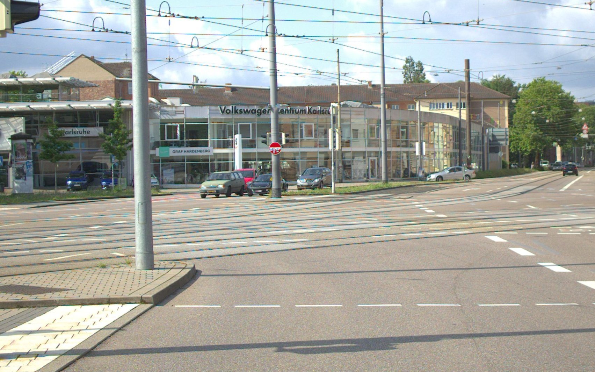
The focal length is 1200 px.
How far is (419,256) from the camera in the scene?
2119cm

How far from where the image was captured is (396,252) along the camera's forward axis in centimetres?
2178

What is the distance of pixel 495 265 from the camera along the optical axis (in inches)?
768

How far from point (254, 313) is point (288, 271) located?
5181mm

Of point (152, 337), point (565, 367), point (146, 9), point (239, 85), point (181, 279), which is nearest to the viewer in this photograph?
point (565, 367)

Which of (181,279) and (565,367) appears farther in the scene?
(181,279)

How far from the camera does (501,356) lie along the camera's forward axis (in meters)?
10.0

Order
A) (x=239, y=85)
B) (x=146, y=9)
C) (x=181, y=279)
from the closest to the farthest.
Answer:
(x=181, y=279) < (x=146, y=9) < (x=239, y=85)

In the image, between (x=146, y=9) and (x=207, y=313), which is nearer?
(x=207, y=313)

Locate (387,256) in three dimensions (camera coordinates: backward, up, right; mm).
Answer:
(-21054, -1225, 1587)

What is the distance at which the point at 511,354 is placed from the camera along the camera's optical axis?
10.2 meters

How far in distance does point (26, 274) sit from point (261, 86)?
41.2m

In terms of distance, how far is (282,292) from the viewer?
50.3ft

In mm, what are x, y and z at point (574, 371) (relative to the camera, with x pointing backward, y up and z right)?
(-9295, -1430, 2156)

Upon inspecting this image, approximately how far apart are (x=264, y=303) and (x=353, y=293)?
1752mm

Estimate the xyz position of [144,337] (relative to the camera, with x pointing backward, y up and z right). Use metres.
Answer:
(-11.02, -1.39, -1.40)

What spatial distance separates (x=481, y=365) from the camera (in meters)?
9.57

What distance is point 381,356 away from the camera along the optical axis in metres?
10.0

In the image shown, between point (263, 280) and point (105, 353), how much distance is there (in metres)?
6.89

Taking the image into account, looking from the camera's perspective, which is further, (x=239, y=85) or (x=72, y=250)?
(x=239, y=85)

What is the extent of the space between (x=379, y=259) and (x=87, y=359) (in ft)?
35.8

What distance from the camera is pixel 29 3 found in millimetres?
9442

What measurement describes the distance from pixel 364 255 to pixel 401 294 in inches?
237
